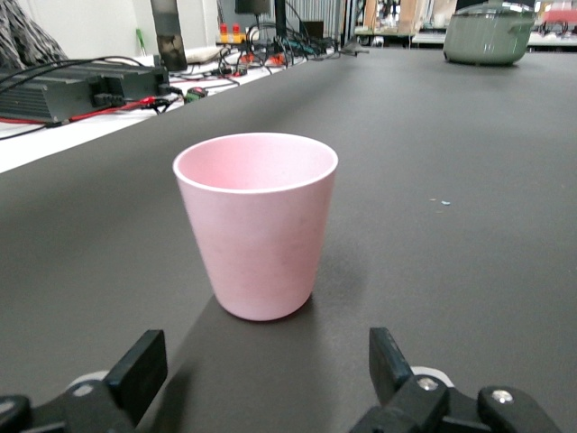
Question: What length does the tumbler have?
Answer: About 10.0 cm.

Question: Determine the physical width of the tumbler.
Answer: That'd be about 6.5 cm.

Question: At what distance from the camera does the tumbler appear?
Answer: The camera is 14.6 cm from the tumbler.

